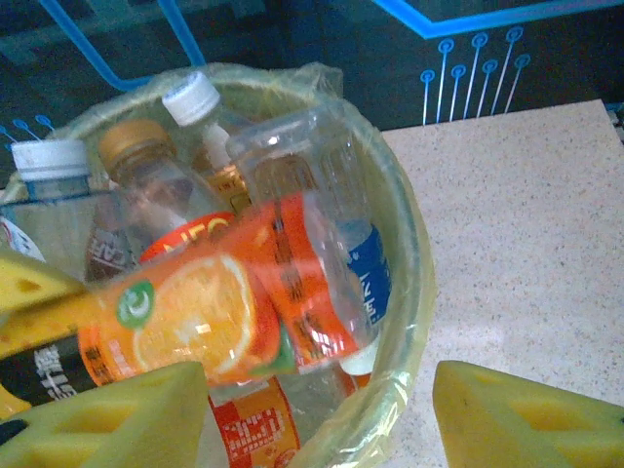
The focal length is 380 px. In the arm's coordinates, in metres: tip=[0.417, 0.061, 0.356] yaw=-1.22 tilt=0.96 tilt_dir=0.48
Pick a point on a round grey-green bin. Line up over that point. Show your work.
Round grey-green bin: pixel (354, 438)
Where the gripper would land: (349, 402)
Error right in the picture ≈ 0.001 m
Error up in the picture ≈ -0.012 m
Picture right, in the arm's axes = (cos(yaw), sin(yaw)) = (cos(-1.22), sin(-1.22)) = (0.344, -0.939)
Picture up, in the arm's axes = (-sin(yaw), cos(yaw)) = (0.939, 0.344)
Move = error right × picture right + error up × picture up = 0.001 × (0.344, -0.939) + (-0.012) × (0.939, 0.344) = (-0.011, -0.005) m
New position = tip + move = (0.417, 0.061) + (-0.011, -0.005) = (0.406, 0.056) m
Length of the move = √((-0.011)² + (-0.005)²) = 0.012 m
Lined up before moving (within 0.02 m)? 0.012 < 0.02, so yes
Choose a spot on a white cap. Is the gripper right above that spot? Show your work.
White cap: pixel (193, 97)
Where the gripper would land: (349, 402)
Error right in the picture ≈ -0.078 m
Error up in the picture ≈ 0.159 m
Picture right, in the arm's axes = (cos(yaw), sin(yaw)) = (cos(-1.22), sin(-1.22)) = (0.344, -0.939)
Picture up, in the arm's axes = (-sin(yaw), cos(yaw)) = (0.939, 0.344)
Move = error right × picture right + error up × picture up = -0.078 × (0.344, -0.939) + 0.159 × (0.939, 0.344) = (0.122, 0.128) m
New position = tip + move = (0.417, 0.061) + (0.122, 0.128) = (0.539, 0.189) m
Length of the move = √(0.122² + 0.128²) = 0.177 m
Lined up (within 0.02 m)? 0.177 ≥ 0.02, so no
